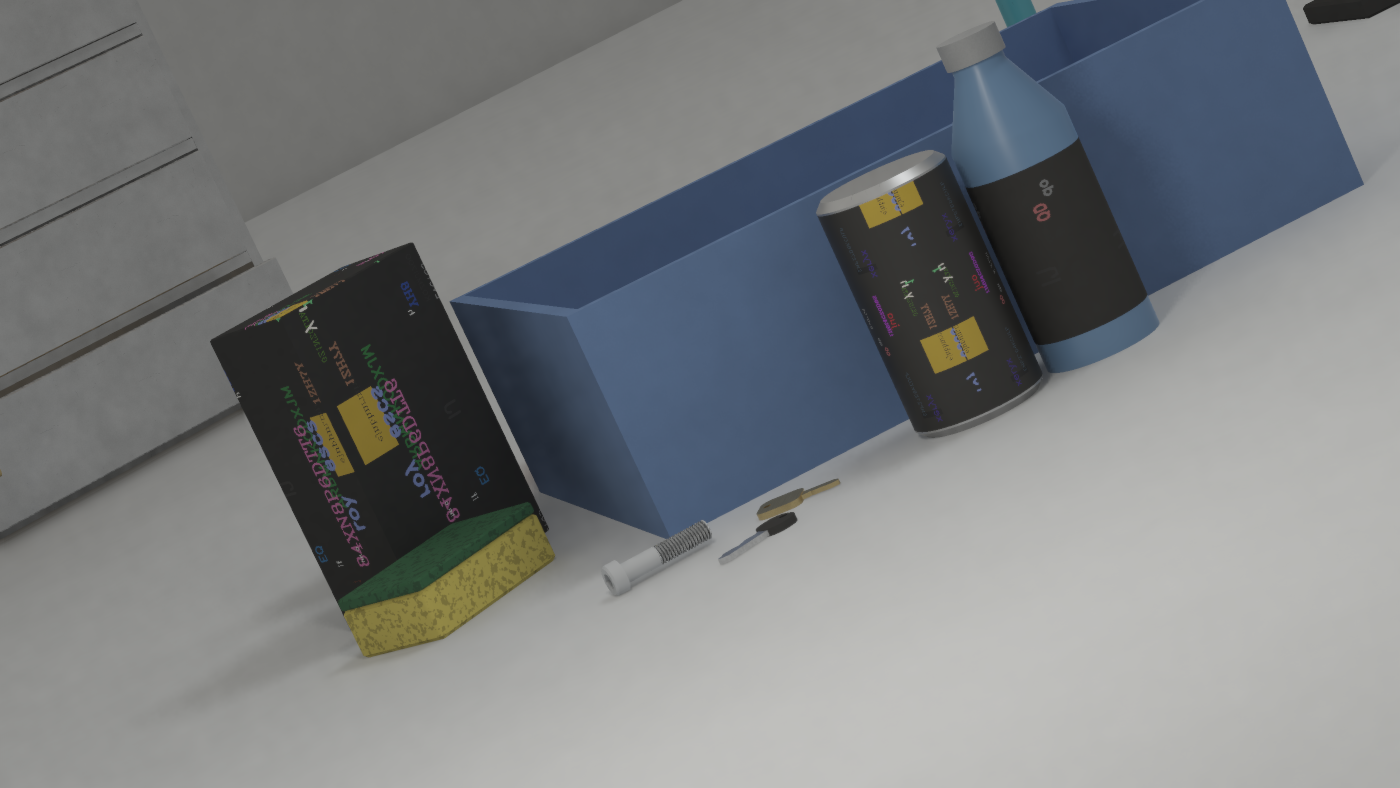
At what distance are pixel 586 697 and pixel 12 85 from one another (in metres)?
1.640

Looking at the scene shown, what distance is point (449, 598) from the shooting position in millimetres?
1665

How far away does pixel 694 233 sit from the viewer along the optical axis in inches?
76.32

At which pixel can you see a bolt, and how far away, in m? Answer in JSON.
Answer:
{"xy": [653, 557], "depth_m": 1.579}

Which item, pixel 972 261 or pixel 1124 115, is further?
pixel 1124 115

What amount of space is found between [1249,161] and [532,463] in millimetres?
447

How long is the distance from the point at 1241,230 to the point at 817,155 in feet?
1.062

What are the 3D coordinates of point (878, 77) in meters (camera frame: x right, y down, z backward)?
(0.172, -0.305, -3.288)

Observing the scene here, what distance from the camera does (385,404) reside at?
1.748m

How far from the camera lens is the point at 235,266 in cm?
301.4

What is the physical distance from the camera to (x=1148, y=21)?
186.2cm

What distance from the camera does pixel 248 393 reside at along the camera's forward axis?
175.3 centimetres

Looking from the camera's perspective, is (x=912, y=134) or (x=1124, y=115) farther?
(x=912, y=134)

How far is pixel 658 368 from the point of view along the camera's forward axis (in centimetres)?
163.5

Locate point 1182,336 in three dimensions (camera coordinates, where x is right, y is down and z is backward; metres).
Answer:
(0.222, -0.026, -1.573)

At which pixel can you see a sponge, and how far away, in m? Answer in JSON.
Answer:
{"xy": [447, 580], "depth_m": 1.667}

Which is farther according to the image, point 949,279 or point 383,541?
point 383,541

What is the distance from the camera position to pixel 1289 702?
102.0cm

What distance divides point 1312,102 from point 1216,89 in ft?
0.172
